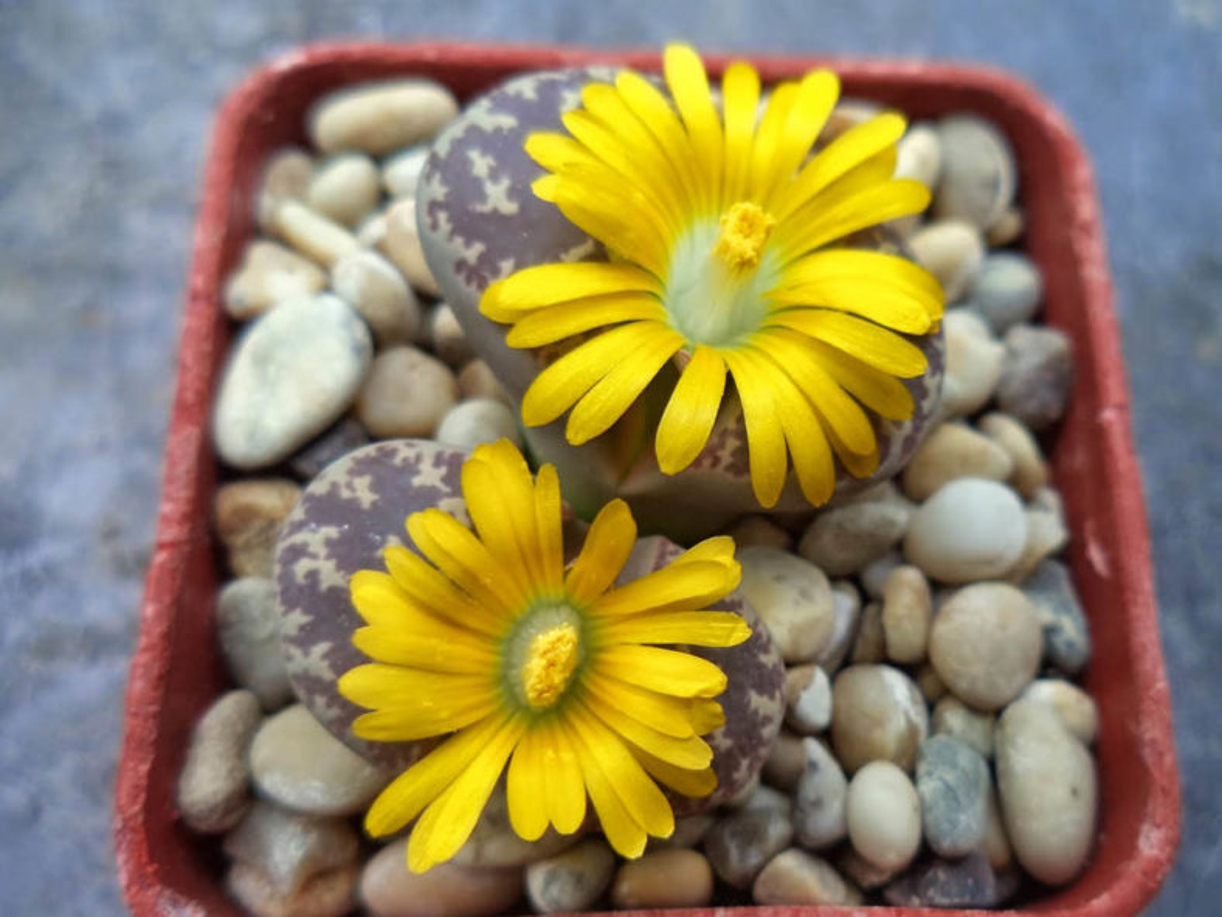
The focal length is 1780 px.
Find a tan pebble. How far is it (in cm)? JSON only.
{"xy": [664, 880], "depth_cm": 14.0}
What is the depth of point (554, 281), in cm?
12.7
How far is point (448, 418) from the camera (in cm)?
15.3
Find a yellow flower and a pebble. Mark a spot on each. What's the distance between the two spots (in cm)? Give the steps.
Yellow flower: at (726, 272), depth ≈ 13.2 cm
Pebble: at (1045, 792), depth ≈ 14.5 cm
Offset across the image ≈ 4.9 cm
Depth offset = 14.5 − 13.2 = 1.3 cm
Straight-line distance = √(offset across the image² + depth offset²) = √(4.9² + 1.3²) = 5.1 cm
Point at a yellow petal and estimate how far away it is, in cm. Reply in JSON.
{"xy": [690, 410], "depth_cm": 12.5}
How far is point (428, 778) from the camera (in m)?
0.124
